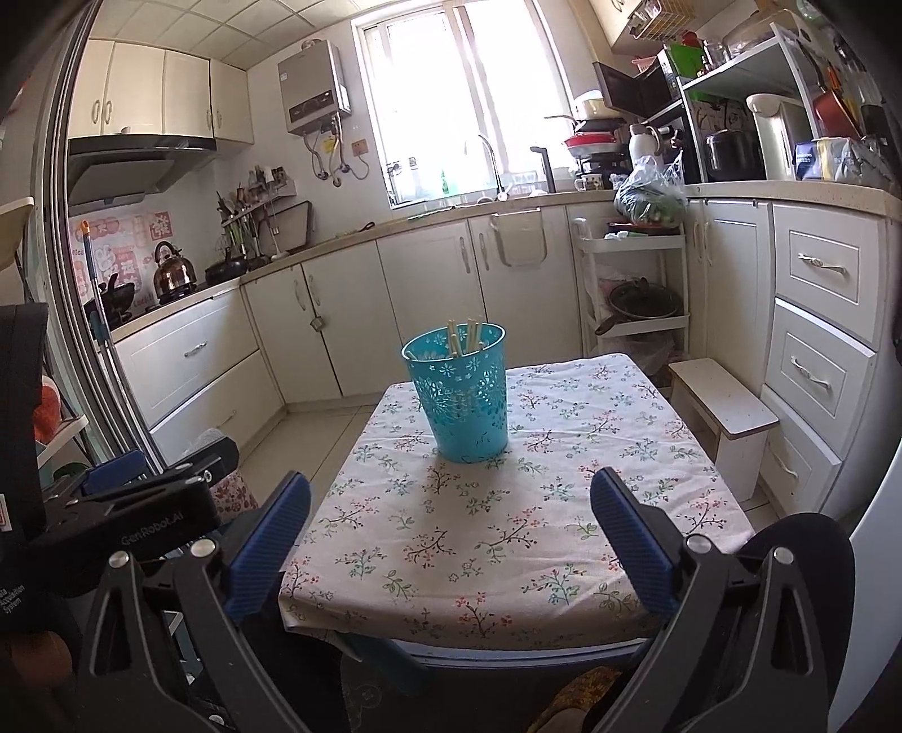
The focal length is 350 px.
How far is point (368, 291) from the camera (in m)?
1.358
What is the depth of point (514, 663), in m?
0.489
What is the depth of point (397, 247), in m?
1.263
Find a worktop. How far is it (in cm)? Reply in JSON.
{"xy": [549, 526], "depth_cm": 32.4}
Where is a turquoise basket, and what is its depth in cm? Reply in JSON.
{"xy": [461, 394], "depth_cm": 40.3}
